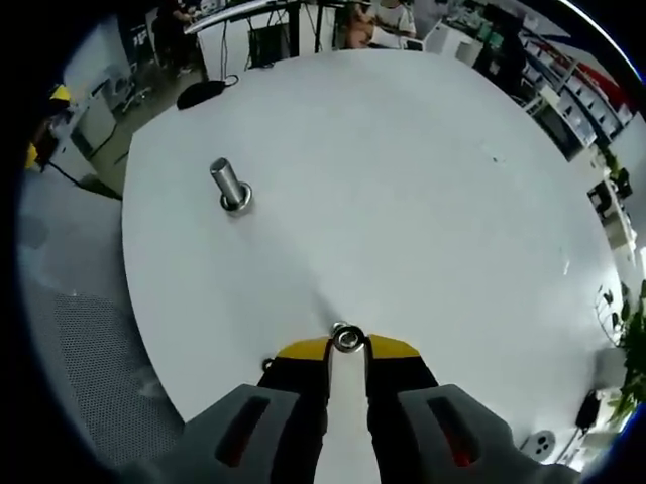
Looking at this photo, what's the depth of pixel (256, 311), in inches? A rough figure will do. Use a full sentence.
Pixel (256, 311) sits 7in from the camera.
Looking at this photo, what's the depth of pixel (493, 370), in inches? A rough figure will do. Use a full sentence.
Pixel (493, 370) sits 6in from the camera.
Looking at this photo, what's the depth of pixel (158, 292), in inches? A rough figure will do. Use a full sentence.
Pixel (158, 292) sits 6in from the camera.
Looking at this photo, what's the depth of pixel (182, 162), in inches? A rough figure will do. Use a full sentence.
Pixel (182, 162) sits 9in from the camera.
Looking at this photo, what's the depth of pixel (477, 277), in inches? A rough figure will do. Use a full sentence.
Pixel (477, 277) sits 8in from the camera.
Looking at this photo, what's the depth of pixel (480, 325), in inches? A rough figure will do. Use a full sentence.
Pixel (480, 325) sits 7in from the camera.
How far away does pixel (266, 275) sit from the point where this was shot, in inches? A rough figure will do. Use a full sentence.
From the viewpoint of this photo, pixel (266, 275) is 7in away.
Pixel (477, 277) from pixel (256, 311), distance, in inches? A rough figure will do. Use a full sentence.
Measured in 3D, the distance from pixel (477, 277) to pixel (256, 311) is 9in.
